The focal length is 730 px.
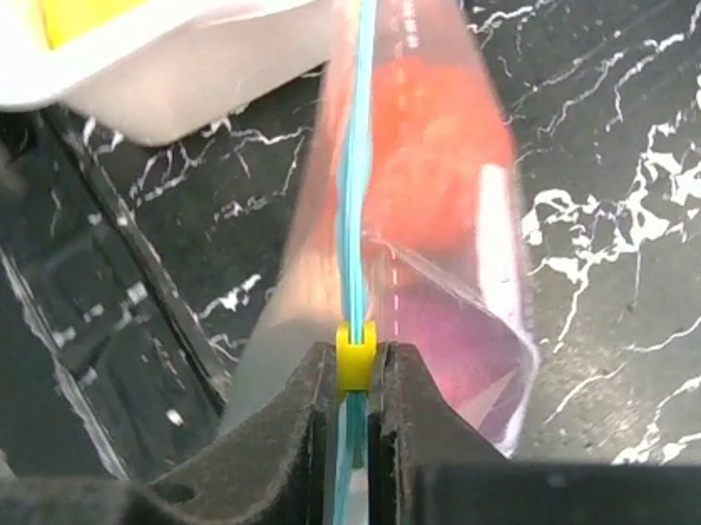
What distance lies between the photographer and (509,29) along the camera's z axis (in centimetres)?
42.5

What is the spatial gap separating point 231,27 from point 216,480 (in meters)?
0.296

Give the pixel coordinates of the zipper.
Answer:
(365, 116)

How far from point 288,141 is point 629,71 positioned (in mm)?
203

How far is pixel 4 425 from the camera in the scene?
1.401 feet

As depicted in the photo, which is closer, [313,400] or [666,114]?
[313,400]

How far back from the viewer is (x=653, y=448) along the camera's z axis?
1.219 ft

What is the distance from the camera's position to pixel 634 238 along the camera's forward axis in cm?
39.2

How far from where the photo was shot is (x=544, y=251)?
39.9cm

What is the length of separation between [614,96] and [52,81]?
0.293 metres

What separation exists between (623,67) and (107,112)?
0.285 meters

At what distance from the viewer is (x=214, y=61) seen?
0.365 m

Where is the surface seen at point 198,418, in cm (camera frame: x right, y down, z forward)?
(-8.5, 8.8, 41.3)

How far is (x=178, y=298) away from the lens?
42.7 cm

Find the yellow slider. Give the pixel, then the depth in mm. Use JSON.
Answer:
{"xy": [357, 353], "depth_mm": 137}

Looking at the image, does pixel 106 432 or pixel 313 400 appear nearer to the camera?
pixel 313 400

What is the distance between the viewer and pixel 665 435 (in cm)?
37.2

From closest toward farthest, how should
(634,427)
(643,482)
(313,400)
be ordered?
1. (643,482)
2. (313,400)
3. (634,427)

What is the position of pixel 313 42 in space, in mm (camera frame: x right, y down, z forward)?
(-19, -119, 396)
